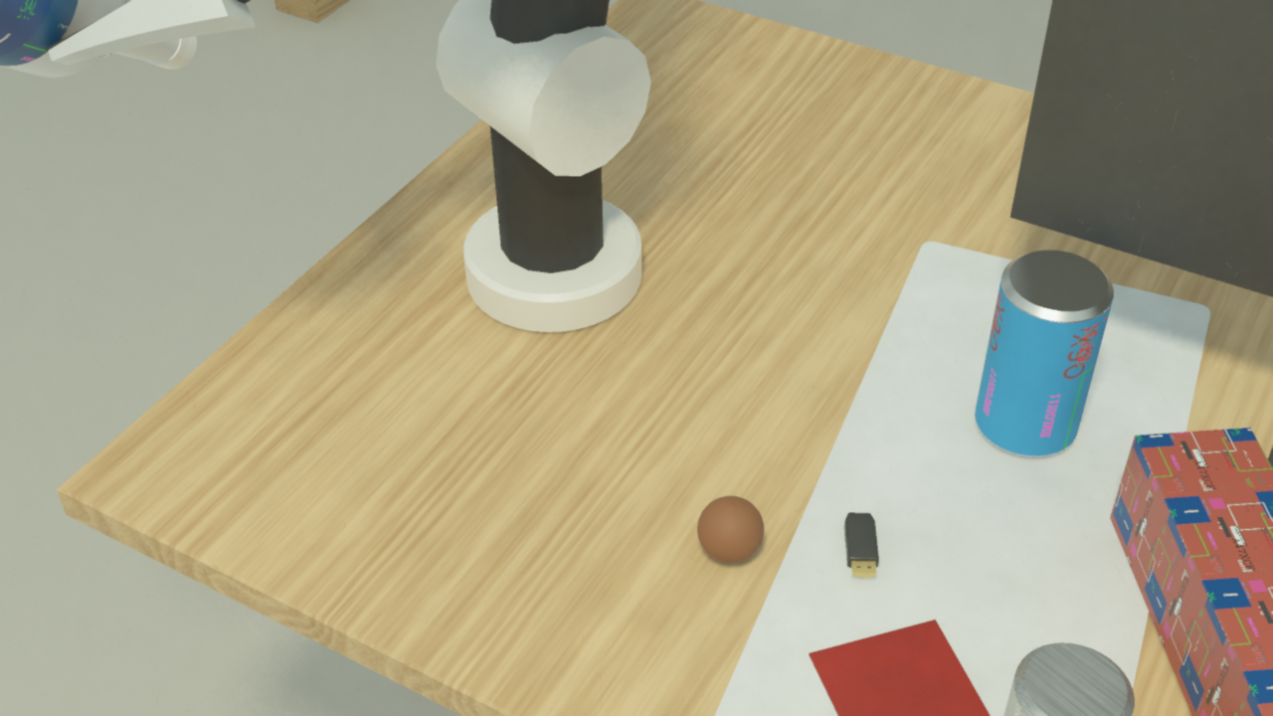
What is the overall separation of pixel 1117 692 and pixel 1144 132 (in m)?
0.355

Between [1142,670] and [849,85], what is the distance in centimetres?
61.1

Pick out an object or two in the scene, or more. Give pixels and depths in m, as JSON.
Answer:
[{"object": "plug", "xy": [861, 544], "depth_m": 0.907}, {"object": "ball", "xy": [730, 529], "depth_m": 0.887}]

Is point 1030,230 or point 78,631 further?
point 78,631

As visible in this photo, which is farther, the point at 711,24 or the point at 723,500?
the point at 711,24

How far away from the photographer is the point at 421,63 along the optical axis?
9.211ft

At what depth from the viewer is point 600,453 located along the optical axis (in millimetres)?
981

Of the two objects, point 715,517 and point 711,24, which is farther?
point 711,24

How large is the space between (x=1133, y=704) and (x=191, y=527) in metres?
0.560

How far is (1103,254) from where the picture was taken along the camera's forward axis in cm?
112.7

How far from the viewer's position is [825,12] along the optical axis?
2929 mm

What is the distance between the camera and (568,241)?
3.429ft

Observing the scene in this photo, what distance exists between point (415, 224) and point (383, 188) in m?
1.396

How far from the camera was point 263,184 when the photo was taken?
8.313 ft

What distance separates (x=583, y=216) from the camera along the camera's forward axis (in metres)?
1.039

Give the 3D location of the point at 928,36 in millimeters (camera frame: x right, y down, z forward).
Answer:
(547, -603, 2861)

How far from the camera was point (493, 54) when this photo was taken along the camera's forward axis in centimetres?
95.7

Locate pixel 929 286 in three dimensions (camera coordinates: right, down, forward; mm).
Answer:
(210, -51, 1097)
